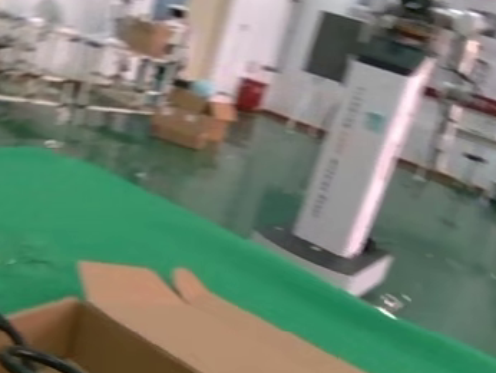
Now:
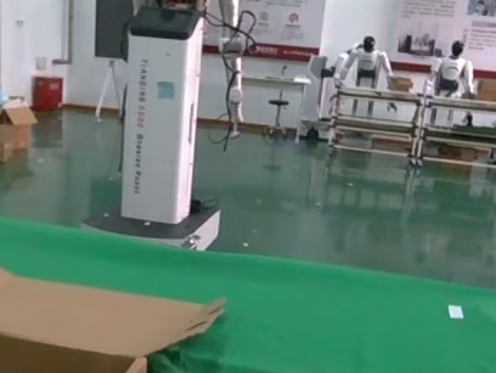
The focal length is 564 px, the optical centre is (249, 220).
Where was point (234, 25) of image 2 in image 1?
[463, 71]
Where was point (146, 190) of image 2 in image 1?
[326, 216]
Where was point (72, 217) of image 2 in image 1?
[241, 218]
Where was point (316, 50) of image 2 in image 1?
out of view
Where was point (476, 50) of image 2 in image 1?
out of view
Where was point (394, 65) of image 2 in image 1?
out of view
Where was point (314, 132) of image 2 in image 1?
out of view
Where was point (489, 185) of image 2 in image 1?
out of view
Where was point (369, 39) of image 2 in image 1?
out of view
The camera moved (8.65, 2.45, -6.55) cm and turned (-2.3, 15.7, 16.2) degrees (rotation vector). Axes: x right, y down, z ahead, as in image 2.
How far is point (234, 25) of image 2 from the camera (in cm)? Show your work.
In image 1: (463, 71)
Lens distortion: small
Without the rotation = (463, 71) rotated by (2.3, -15.7, -16.2) degrees = (253, 24)
Parallax in x = 253 − 234 = 19 px
Pixels from centre = 253 − 249 = 4 px
Depth = (focal length × move right − pixels from centre × move ahead) ÷ parallax = (564 × 8.65 − 4 × (-6.55)) ÷ 19 = (4878.6 − (-26.2)) ÷ 19 = 4904.8 ÷ 19 = 258.1 cm
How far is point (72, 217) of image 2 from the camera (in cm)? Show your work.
In image 1: (241, 218)
Lens distortion: small
Without the rotation = (241, 218) rotated by (2.3, -15.7, -16.2) degrees = (80, 220)
Parallax in x = 80 − 72 = 8 px, too small to triangulate
Estimated depth ≈ 358.7 cm
